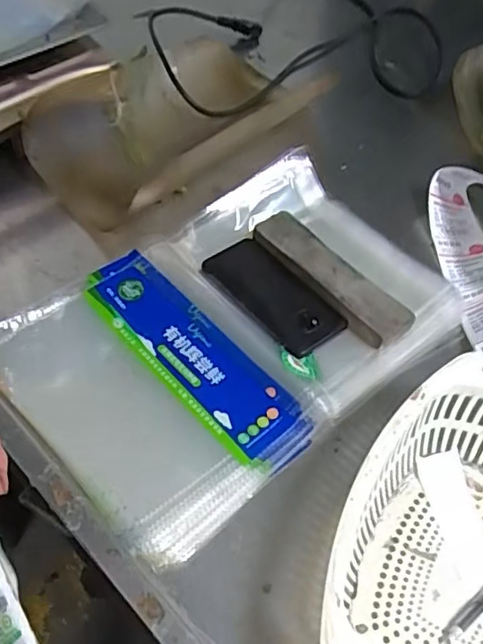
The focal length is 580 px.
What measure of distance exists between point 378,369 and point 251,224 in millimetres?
227

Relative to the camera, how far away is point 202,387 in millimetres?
549

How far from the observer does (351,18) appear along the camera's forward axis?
1.018 metres

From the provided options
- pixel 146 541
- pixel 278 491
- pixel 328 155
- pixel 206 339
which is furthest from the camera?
pixel 328 155

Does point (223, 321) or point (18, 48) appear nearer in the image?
point (223, 321)

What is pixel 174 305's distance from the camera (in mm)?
596

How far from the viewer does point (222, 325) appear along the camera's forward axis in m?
0.590

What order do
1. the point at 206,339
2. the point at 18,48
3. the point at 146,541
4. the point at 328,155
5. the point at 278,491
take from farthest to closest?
the point at 328,155 → the point at 18,48 → the point at 206,339 → the point at 278,491 → the point at 146,541

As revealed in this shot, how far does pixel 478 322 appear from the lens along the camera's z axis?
617 mm

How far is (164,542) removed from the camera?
0.450 metres

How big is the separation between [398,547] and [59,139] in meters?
0.575

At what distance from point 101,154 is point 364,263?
1.097 feet

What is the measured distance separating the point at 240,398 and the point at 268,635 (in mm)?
206

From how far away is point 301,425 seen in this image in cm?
52.7

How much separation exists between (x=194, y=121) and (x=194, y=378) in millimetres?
389

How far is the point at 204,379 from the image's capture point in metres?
0.555

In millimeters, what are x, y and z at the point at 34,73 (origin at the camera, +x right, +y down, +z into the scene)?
(-238, -277, 709)

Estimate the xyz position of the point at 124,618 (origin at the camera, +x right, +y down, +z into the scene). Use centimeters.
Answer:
(-22.7, 57.9, 105.1)

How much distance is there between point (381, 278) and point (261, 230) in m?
0.143

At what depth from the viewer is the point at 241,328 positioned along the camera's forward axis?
588 mm

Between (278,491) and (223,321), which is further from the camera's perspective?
(223,321)

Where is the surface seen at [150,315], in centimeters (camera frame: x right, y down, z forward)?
(-9.1, -0.3, 58.4)

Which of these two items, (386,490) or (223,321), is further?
(223,321)
